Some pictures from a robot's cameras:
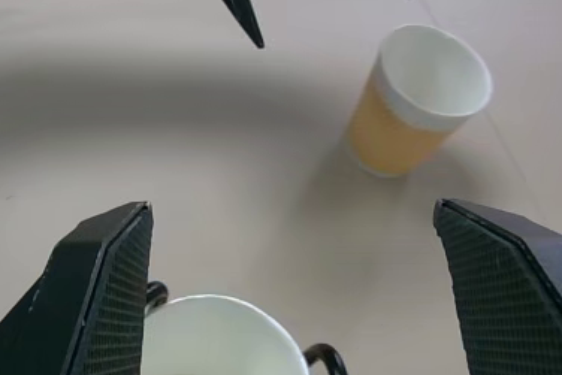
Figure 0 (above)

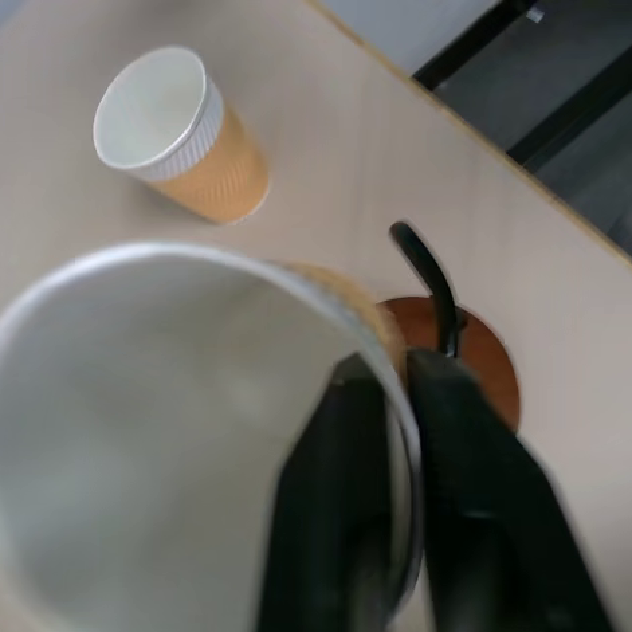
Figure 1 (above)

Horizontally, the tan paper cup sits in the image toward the left.
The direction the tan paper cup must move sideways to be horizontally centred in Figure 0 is left.
